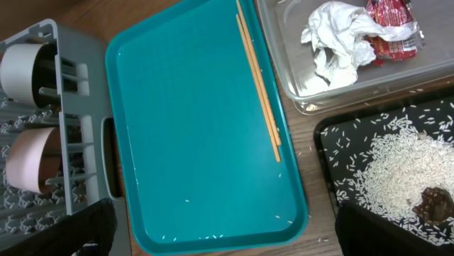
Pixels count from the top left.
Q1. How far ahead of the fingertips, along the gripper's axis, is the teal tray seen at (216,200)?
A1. 216 mm.

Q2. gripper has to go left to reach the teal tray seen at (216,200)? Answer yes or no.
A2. Yes.

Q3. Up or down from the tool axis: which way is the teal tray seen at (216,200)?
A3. Down.

